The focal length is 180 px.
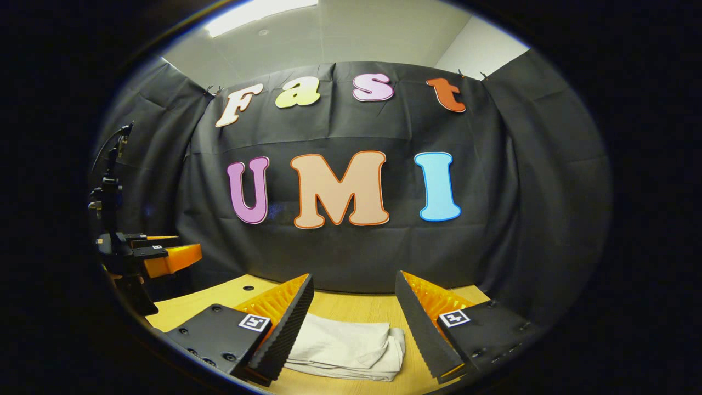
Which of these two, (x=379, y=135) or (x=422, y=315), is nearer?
(x=422, y=315)

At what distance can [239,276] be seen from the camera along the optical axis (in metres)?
0.73

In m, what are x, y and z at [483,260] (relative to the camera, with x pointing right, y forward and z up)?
(0.551, 0.552, -0.277)

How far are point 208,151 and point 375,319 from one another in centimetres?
105.4

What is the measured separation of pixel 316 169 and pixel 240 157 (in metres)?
0.36

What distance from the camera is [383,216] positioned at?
597 millimetres

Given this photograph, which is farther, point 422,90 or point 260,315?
point 422,90

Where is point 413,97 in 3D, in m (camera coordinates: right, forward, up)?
(0.248, 0.561, 0.472)

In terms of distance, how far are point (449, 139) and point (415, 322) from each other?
684 mm

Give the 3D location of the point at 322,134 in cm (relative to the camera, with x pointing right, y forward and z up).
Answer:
(-10.7, 58.7, 27.5)

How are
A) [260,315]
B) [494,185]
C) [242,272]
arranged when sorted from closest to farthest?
[260,315] → [494,185] → [242,272]

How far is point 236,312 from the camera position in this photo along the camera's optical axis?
0.06 m

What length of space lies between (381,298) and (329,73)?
1109 mm

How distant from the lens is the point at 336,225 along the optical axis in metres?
0.62

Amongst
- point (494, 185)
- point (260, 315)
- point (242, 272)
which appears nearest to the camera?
point (260, 315)

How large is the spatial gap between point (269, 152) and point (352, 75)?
20.38 inches

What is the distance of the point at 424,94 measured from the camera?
0.56 metres

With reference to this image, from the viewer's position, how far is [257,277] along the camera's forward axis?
76.3cm

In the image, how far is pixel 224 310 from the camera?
0.06 metres

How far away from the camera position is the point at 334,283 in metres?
0.64

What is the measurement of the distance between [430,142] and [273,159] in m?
0.58

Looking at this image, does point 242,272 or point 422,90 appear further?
point 242,272

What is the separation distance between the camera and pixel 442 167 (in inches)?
22.21
